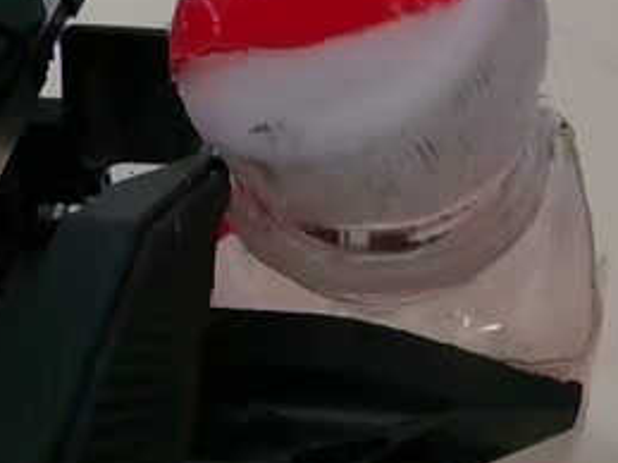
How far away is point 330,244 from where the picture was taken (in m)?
0.108

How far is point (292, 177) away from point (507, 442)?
4.8cm

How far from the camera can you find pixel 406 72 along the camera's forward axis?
94 millimetres

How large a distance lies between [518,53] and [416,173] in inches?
0.66

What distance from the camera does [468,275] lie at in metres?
0.116

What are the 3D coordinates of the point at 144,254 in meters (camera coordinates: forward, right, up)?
(0.076, -0.013, -0.002)

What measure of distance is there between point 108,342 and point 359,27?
4.5 centimetres

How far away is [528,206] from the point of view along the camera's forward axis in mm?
115

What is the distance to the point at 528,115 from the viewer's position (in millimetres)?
105

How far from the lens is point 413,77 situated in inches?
3.69

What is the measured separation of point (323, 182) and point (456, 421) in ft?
0.121

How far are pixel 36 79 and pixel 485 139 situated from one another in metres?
0.075

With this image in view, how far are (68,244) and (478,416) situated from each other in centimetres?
6.1

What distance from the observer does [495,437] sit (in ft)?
0.398

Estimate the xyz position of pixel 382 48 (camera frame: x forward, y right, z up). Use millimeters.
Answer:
(95, 8, 19)

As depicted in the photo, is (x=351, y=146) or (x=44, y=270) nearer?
(x=44, y=270)

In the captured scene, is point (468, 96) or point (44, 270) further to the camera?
point (468, 96)

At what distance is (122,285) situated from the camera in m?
0.072

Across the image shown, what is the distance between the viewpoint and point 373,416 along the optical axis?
0.367 ft

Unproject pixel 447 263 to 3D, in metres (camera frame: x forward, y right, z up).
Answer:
(0.113, 0.017, -0.004)
